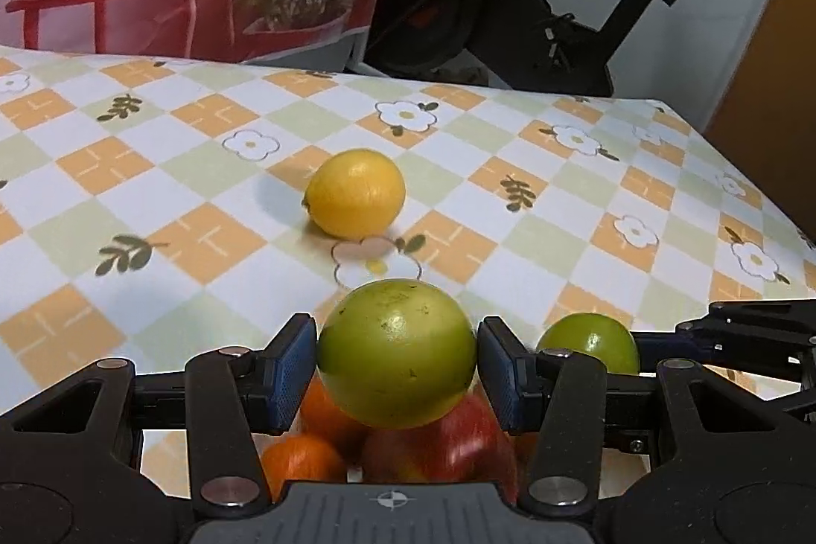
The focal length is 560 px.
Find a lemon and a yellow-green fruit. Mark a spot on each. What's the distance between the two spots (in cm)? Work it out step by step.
Lemon: pixel (357, 191), depth: about 33.0 cm
Yellow-green fruit: pixel (398, 342), depth: about 13.8 cm
Offset in the image plane: about 4.6 cm
Depth offset = 33.0 - 13.8 = 19.2 cm
Distance = sqrt(offset in the image plane^2 + depth offset^2) = sqrt(4.6^2 + 19.2^2) = 19.7 cm
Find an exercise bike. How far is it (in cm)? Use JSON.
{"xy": [435, 10], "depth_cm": 143.0}
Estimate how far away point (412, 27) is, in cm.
148.6
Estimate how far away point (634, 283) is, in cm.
38.5
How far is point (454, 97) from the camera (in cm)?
56.4
